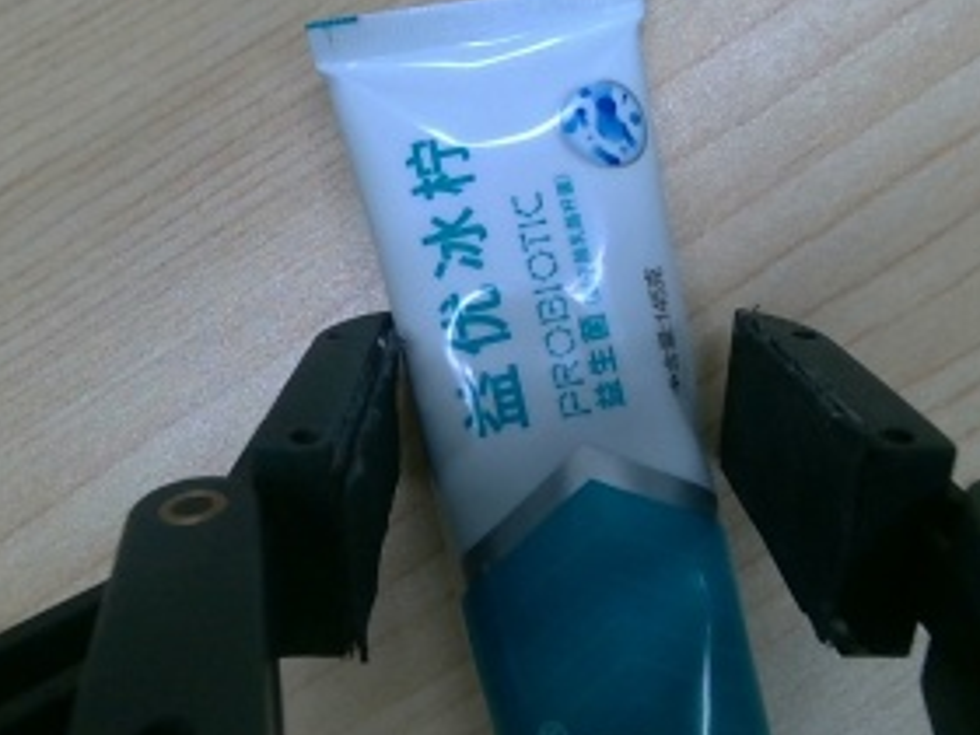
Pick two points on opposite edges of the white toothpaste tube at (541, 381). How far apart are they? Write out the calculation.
True size ≈ 3.5 cm
Edge pixels: (416, 403), (689, 357)
Size in the image = sqrt((689 - 416)^2 + (403 - 357)^2) = 277 px
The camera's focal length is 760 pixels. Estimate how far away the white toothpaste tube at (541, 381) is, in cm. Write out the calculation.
Depth = focal length * true size / size in the image = 760 * 3.5 / 277 = 9.6 cm
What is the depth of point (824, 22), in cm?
11.0
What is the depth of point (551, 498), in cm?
9.3
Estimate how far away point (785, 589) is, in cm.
10.8
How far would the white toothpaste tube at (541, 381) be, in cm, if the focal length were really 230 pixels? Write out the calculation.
Depth = focal length * true size / size in the image = 230 * 3.5 / 277 = 2.9 cm
